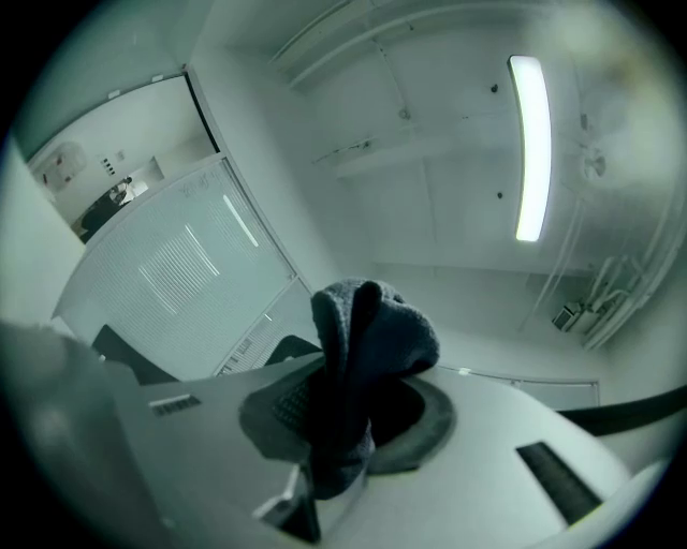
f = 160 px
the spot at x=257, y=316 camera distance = 1.35 m
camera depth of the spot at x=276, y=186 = 1.37 m
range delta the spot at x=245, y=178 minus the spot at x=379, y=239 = -1.42 m
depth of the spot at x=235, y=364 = 1.17 m
